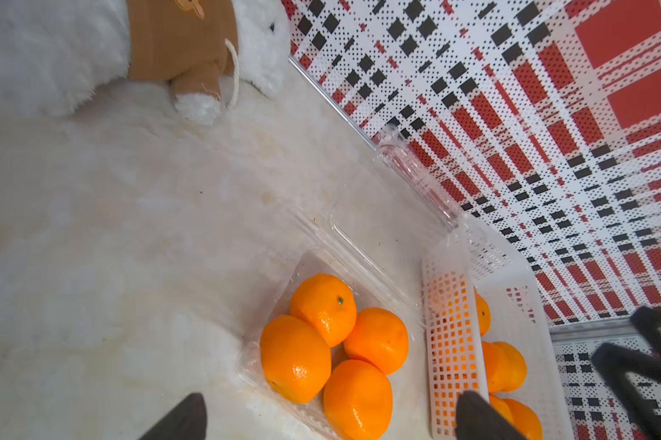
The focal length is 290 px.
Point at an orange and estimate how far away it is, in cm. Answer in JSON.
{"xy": [358, 399], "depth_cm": 28.4}
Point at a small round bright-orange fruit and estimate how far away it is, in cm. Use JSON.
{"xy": [296, 354], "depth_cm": 24.9}
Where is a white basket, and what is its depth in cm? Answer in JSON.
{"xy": [509, 282], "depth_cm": 57.8}
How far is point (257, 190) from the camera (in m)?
0.347
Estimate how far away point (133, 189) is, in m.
0.263
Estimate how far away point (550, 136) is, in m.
0.486
